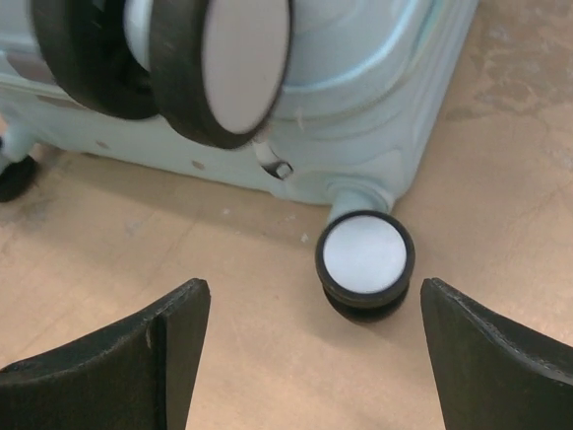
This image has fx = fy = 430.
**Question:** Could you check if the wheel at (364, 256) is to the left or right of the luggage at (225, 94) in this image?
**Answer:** right

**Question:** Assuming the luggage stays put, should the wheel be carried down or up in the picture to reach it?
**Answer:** up

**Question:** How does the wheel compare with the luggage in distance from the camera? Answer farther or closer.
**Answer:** farther

